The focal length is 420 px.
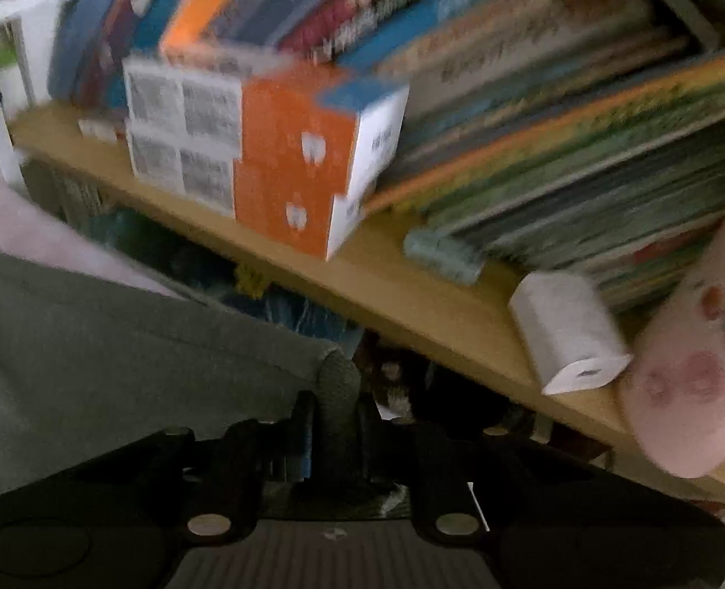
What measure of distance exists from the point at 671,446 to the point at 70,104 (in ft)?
1.680

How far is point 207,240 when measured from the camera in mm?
222

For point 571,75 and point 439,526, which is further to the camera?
point 571,75

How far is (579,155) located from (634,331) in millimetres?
97

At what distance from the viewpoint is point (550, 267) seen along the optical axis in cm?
20.4

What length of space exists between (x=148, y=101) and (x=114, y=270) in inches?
4.23

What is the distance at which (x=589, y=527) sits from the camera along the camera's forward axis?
0.050 metres

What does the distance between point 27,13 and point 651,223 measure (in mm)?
491

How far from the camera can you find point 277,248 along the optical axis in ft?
0.694

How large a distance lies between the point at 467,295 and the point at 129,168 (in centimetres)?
22.8

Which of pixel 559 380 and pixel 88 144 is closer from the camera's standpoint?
pixel 559 380

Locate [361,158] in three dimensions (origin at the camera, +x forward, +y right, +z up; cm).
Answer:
(17.3, 0.0, 5.8)

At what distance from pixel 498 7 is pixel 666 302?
147 millimetres

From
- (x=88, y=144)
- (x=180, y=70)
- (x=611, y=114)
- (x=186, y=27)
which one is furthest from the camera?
(x=88, y=144)

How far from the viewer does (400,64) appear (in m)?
0.180

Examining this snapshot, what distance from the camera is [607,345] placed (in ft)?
0.548

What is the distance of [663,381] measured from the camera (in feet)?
0.473

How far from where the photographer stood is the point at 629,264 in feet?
0.599

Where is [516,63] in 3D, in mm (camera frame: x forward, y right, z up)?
(163, 72, 105)

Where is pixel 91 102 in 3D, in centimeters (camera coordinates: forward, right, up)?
(28.4, -23.2, 17.0)

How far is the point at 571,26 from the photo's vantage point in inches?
5.63

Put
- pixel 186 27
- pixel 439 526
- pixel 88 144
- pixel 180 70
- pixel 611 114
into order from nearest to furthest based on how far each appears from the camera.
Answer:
pixel 439 526, pixel 611 114, pixel 180 70, pixel 186 27, pixel 88 144

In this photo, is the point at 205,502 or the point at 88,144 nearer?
the point at 205,502
